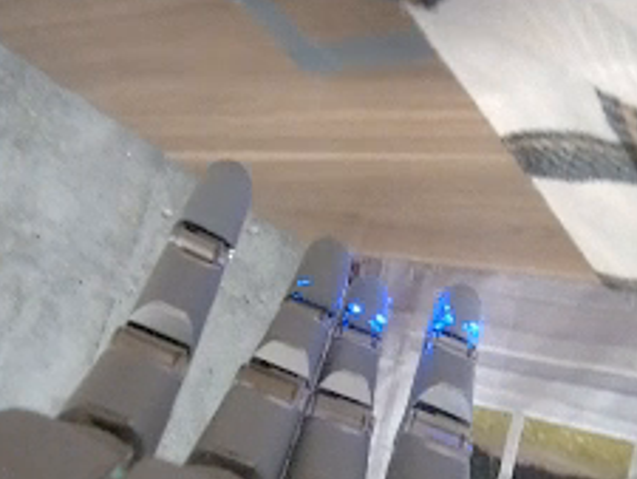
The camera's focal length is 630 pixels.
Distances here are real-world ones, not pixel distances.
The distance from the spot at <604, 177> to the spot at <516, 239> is 14 cm.
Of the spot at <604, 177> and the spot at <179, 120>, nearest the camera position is the spot at <604, 177>.
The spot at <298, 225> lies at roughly 60 cm from the camera.
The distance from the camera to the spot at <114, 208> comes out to 50 cm.
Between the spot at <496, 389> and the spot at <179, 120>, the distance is 29 cm.
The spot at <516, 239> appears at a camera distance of 45 cm.
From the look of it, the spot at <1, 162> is 44 cm from the camera.
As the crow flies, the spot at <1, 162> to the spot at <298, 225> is 25 cm.
